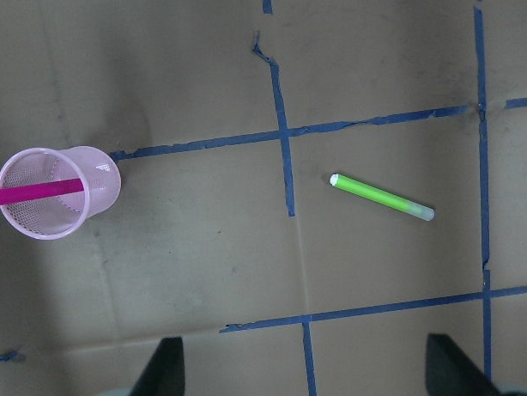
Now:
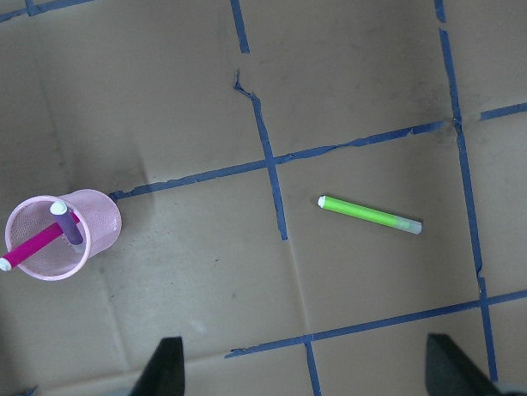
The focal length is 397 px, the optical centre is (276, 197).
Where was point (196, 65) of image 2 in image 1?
[213, 22]
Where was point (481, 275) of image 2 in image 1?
[486, 267]
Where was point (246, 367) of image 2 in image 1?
[241, 343]
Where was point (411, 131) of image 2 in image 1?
[433, 114]
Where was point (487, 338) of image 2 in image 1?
[485, 331]
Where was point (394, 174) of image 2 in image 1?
[411, 157]
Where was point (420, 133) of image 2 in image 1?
[442, 116]
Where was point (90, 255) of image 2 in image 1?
[86, 216]
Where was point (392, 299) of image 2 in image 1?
[395, 285]
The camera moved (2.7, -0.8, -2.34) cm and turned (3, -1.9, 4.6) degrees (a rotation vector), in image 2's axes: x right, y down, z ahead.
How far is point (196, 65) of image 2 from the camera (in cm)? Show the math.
Same point in image 1: (213, 22)
Lens distortion: small
Corrected for the turn = (213, 22) rotated by (-3, 1.9, -4.6) degrees = (215, 52)
Shift in x = 215 - 196 = 19 px
Pixels from centre = 215 - 276 = -61 px
Depth = (focal length * move right - pixels from centre * move ahead) / shift = (397 * 2.7 - (-61) * (-2.34)) / 19 = (1071.9 - 142.74) / 19 = 929.16 / 19 = 48.9 cm
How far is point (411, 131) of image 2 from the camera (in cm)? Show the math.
Same point in image 1: (433, 114)
Lens distortion: small
Corrected for the turn = (433, 114) rotated by (-3, 1.9, -4.6) degrees = (440, 122)
Shift in x = 440 - 411 = 29 px
Pixels from centre = 440 - 276 = 164 px
Depth = (focal length * move right - pixels from centre * move ahead) / shift = (397 * 2.7 - 164 * (-2.34)) / 29 = (1071.9 - (-383.76)) / 29 = 1455.66 / 29 = 50.2 cm
